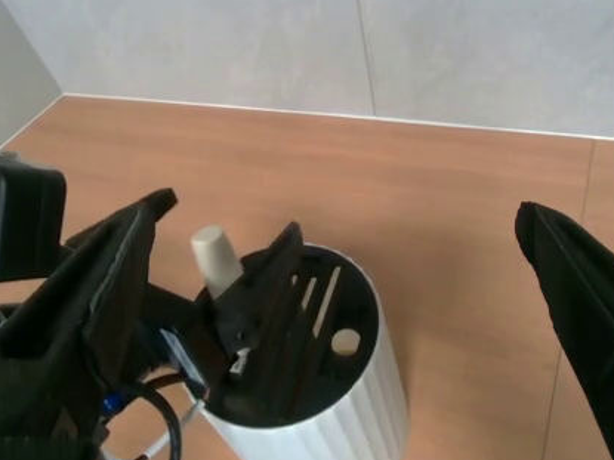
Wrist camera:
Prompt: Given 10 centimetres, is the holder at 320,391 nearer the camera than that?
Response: Nope

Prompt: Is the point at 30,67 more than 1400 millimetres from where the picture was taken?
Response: Nope

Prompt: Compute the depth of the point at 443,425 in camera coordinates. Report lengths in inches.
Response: Approx. 18.2 inches

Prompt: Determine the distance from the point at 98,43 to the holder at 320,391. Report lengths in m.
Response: Approx. 0.929 metres

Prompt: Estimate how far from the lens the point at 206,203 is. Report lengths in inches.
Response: Approx. 30.8 inches

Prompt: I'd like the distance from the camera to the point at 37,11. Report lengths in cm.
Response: Approx. 95.4 centimetres

